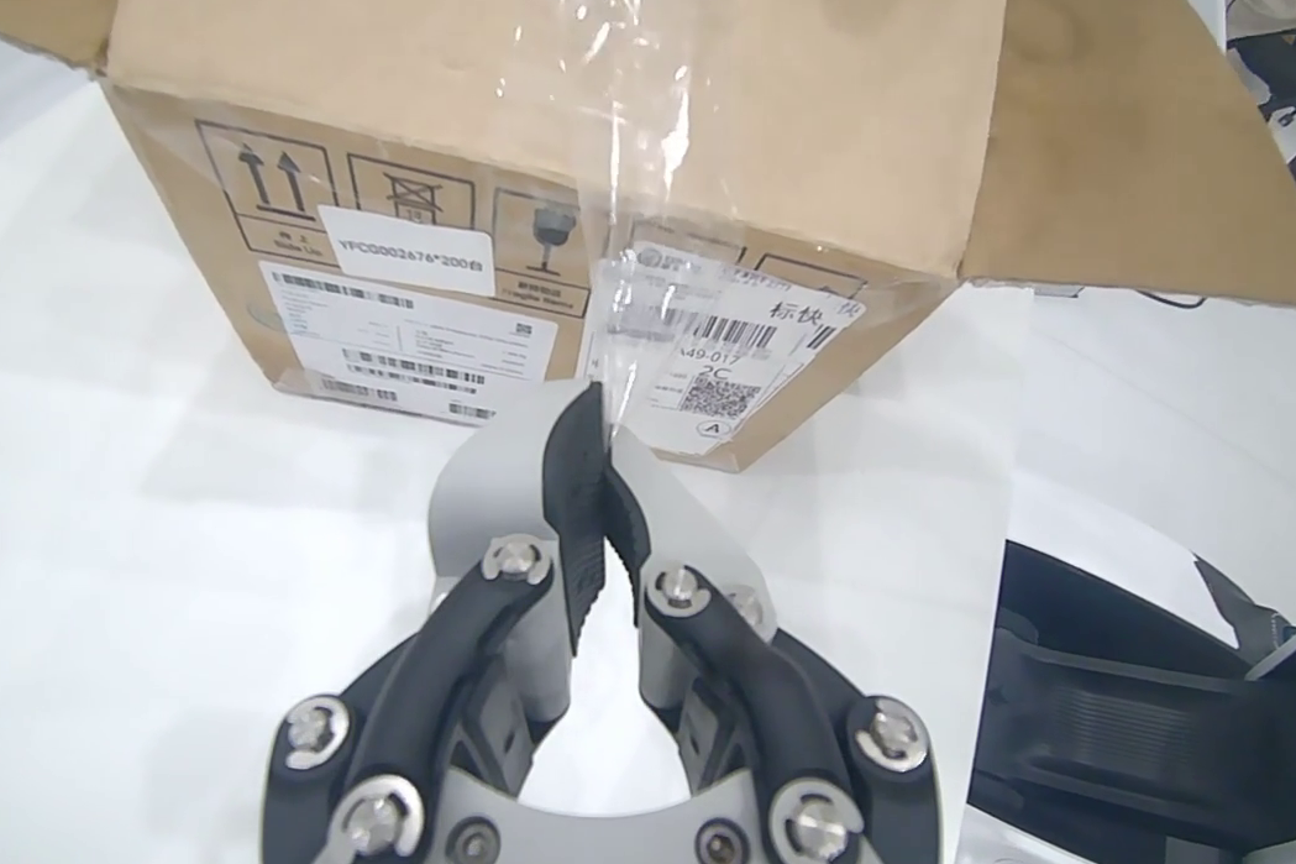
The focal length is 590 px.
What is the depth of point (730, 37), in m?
0.156
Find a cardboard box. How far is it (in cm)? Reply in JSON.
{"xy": [965, 79], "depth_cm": 16.6}
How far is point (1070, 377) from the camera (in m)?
1.308
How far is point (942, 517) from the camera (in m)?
0.328
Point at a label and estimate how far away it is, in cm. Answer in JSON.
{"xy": [389, 347], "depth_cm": 23.3}
